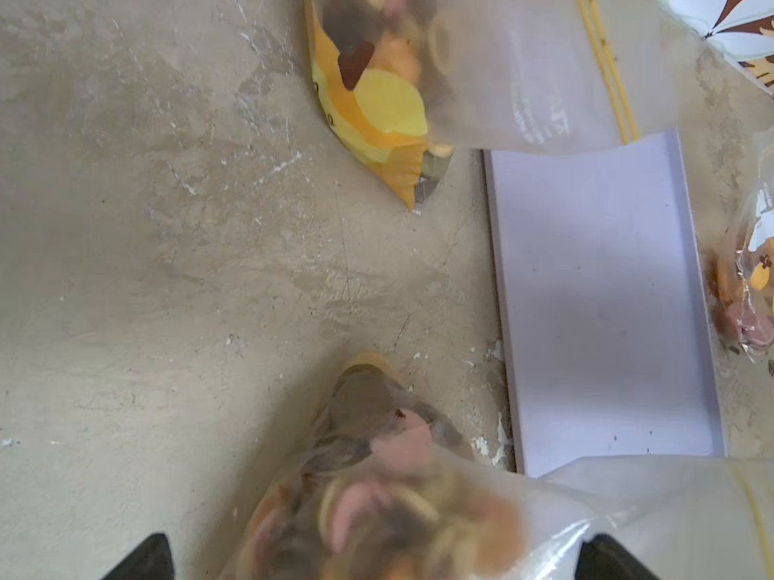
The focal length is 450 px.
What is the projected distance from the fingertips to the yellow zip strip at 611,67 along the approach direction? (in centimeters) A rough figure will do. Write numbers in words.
Ten centimetres
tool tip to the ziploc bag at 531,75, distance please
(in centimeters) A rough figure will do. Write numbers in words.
Sixteen centimetres
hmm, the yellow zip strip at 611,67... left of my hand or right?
Right
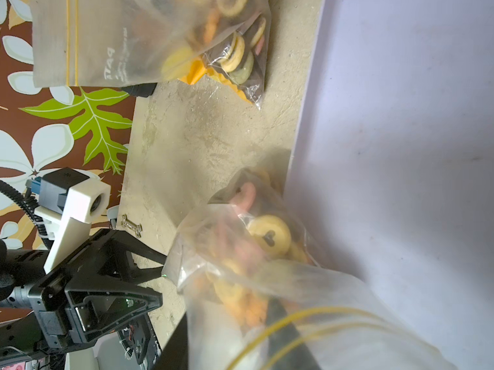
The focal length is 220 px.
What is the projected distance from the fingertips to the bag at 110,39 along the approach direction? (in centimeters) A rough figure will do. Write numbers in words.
Thirteen centimetres
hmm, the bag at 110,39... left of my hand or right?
Left
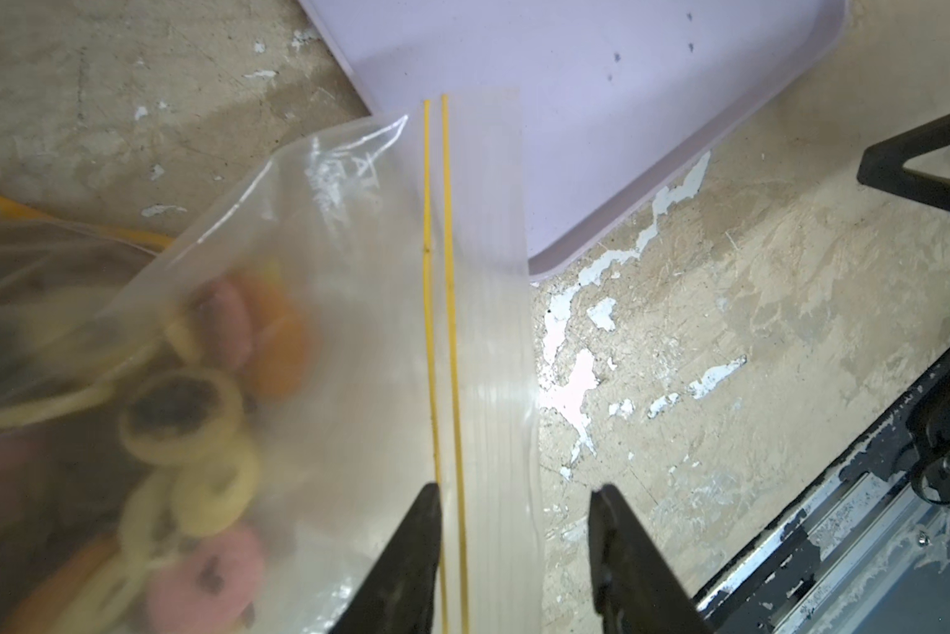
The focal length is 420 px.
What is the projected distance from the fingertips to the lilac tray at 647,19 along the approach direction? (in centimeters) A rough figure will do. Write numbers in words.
Eighteen centimetres
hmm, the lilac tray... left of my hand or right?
Right
